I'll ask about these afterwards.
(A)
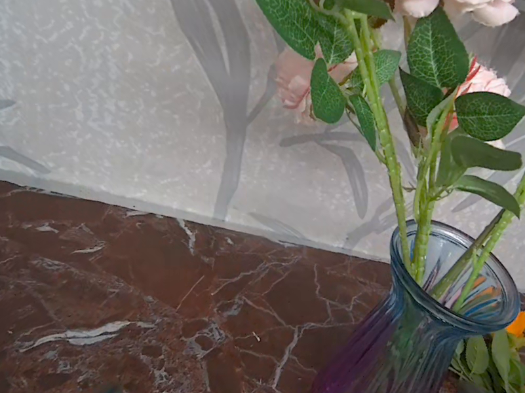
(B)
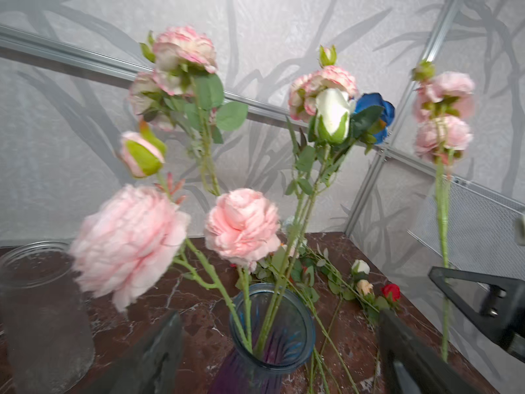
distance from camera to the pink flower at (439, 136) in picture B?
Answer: In camera coordinates, the pink flower at (439, 136) in picture B has a depth of 30.4 cm.
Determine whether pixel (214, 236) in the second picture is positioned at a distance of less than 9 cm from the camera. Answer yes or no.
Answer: no
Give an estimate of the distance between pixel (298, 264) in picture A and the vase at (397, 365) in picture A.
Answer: The segment joining pixel (298, 264) in picture A and the vase at (397, 365) in picture A has a length of 26.8 cm.
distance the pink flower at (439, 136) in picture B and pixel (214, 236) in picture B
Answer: The pink flower at (439, 136) in picture B and pixel (214, 236) in picture B sit about 33.9 cm from each other.
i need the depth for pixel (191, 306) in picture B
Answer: Pixel (191, 306) in picture B has a depth from the camera of 49.1 cm.
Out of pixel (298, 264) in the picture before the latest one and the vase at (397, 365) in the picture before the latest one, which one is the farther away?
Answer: Seen from the camera, of pixel (298, 264) in the picture before the latest one and the vase at (397, 365) in the picture before the latest one the further one is pixel (298, 264) in the picture before the latest one.
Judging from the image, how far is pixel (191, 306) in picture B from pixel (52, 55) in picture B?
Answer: In the real scene, pixel (191, 306) in picture B and pixel (52, 55) in picture B are separated by 50.8 cm, point to point.
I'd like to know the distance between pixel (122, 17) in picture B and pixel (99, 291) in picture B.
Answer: Pixel (122, 17) in picture B and pixel (99, 291) in picture B are 50.7 cm apart.
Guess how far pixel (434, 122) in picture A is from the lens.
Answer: Pixel (434, 122) in picture A appears at a camera distance of 25.5 cm.
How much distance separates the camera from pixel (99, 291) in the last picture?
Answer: Pixel (99, 291) in the last picture lies at roughly 13.6 cm from the camera.
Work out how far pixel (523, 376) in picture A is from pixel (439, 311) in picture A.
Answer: In the real scene, pixel (523, 376) in picture A and pixel (439, 311) in picture A are separated by 32.5 cm, point to point.
